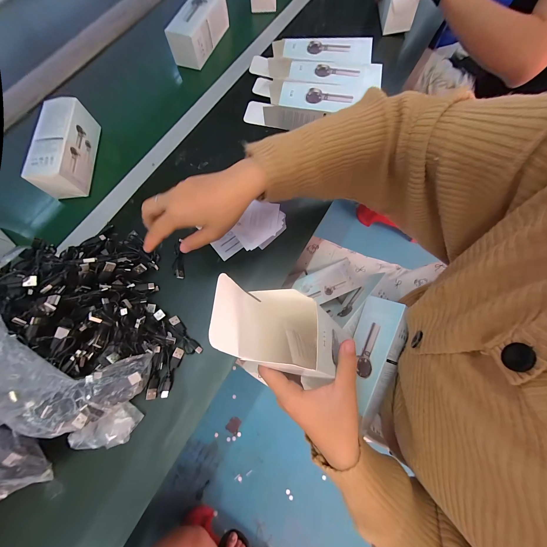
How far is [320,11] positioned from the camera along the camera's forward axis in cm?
57.9

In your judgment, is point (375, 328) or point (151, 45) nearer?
point (375, 328)

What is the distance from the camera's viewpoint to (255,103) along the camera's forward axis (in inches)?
18.12

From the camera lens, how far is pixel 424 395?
0.810ft

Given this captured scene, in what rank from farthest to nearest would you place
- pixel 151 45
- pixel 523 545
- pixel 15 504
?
pixel 151 45, pixel 15 504, pixel 523 545

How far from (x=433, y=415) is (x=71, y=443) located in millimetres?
407

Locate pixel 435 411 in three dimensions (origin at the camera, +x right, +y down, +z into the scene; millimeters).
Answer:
(161, 137, 230)

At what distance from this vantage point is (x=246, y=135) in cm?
44.3

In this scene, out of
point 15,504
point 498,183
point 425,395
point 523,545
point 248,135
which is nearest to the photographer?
point 523,545

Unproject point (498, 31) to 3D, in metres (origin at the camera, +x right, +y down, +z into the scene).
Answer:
(0.437, -0.471, 0.451)

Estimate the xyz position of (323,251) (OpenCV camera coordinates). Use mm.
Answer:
(109, -49, 500)

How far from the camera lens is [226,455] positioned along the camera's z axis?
91.6 centimetres

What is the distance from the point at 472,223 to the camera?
10.48 inches

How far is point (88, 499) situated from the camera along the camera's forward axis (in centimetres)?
29.0

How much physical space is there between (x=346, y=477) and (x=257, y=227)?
12.05 inches

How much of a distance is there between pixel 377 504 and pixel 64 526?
367 millimetres

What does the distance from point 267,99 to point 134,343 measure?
1.606 feet

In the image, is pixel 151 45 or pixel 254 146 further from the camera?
pixel 151 45

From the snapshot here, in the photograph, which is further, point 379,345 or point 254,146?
point 379,345

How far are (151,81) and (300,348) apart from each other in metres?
0.61

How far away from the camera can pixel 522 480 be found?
159mm

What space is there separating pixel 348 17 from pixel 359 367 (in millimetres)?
853

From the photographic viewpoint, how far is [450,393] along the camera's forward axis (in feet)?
0.72
